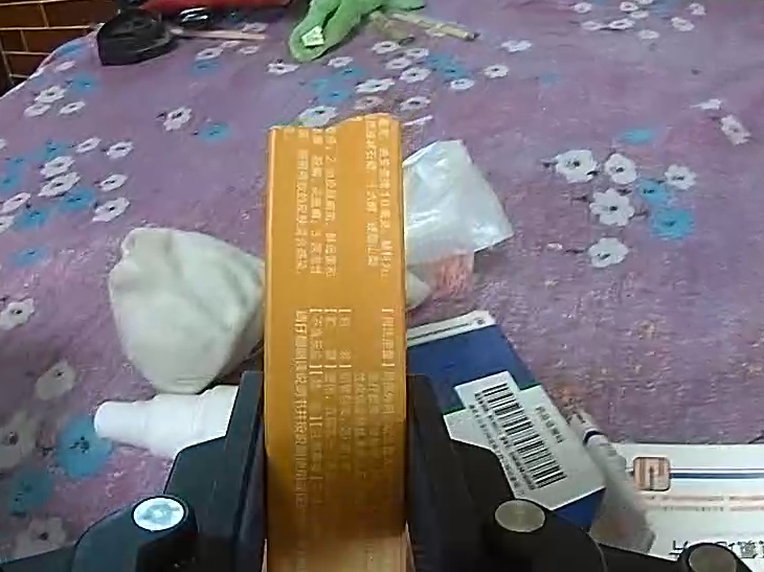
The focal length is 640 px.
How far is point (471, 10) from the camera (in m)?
0.550
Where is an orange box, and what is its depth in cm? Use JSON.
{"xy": [336, 393], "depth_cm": 9.9}
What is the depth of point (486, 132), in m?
0.366
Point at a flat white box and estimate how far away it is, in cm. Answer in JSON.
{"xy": [760, 498], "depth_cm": 14.4}
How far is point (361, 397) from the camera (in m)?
0.099
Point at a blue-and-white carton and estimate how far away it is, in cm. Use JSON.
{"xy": [509, 425], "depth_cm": 16.3}
